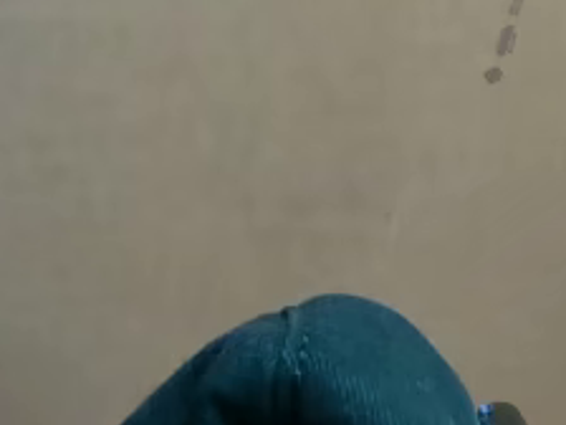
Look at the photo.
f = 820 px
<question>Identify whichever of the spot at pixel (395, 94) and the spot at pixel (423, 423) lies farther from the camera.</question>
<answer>The more distant is the spot at pixel (395, 94).</answer>
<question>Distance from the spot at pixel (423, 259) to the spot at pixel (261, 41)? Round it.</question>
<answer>Approximately 9 inches.</answer>
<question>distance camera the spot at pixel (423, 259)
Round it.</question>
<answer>Its depth is about 23 inches.</answer>
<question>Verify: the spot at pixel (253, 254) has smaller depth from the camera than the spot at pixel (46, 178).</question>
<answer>nope</answer>
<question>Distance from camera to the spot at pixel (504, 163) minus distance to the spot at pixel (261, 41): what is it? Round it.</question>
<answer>I'd say 5 inches.</answer>
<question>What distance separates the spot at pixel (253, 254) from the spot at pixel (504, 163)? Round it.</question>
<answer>They're about 8 inches apart.</answer>
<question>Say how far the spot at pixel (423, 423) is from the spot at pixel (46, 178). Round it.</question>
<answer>14 inches</answer>
